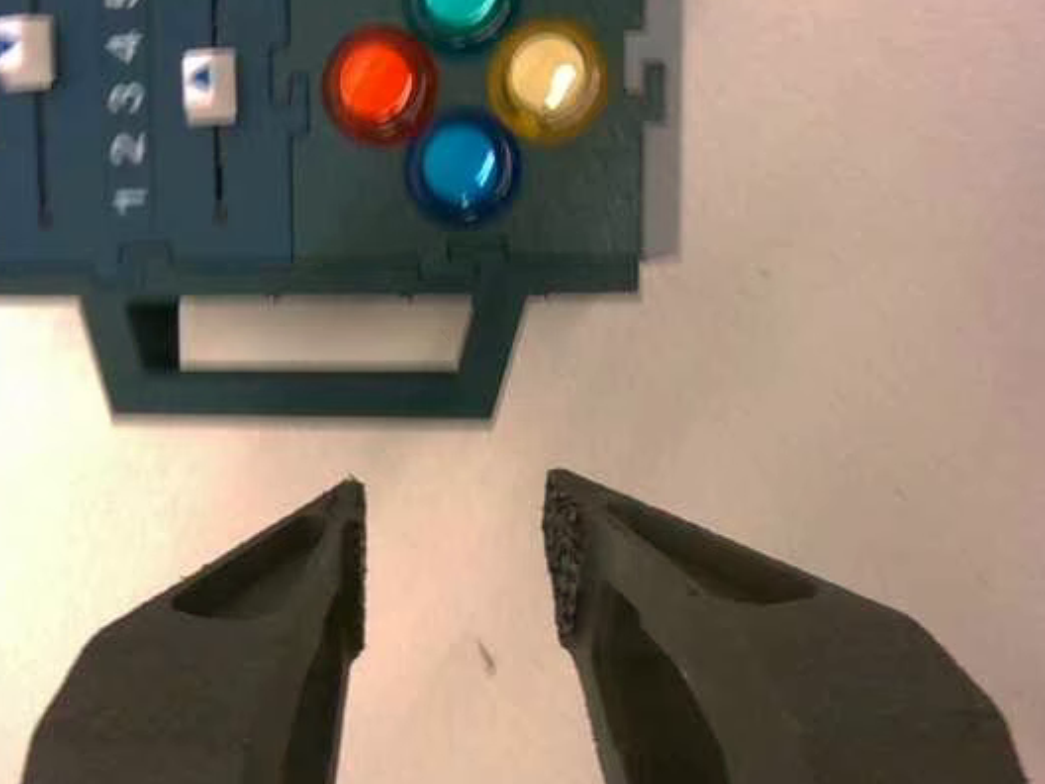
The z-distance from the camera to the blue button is 23.2 cm.
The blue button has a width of 2.9 cm.
